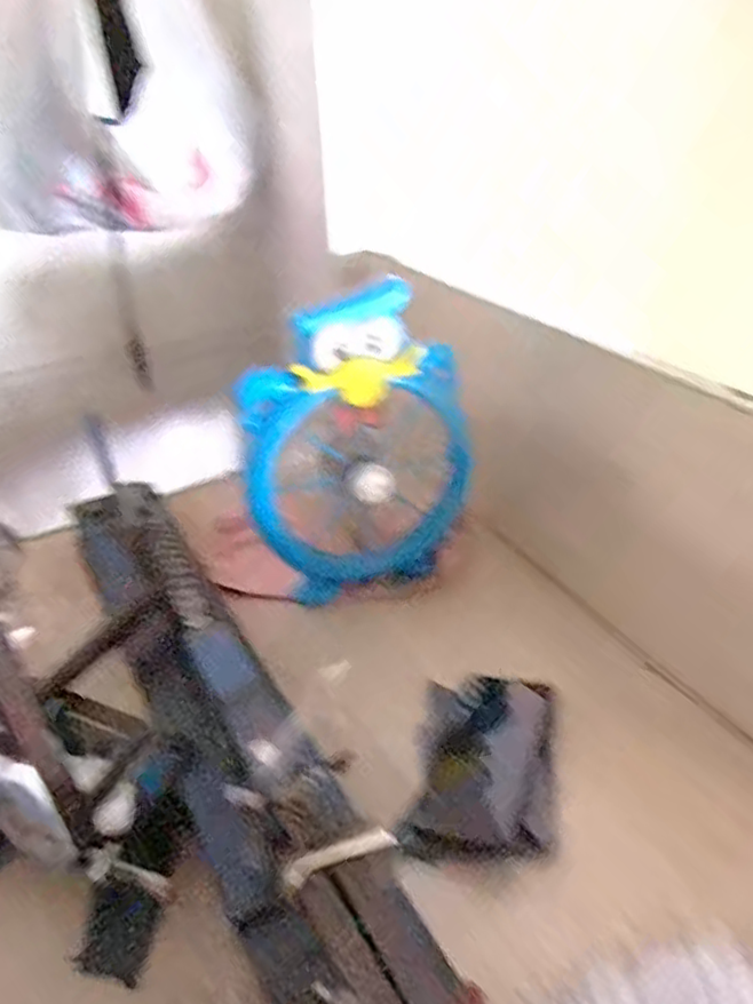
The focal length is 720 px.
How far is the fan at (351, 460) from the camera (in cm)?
69.4
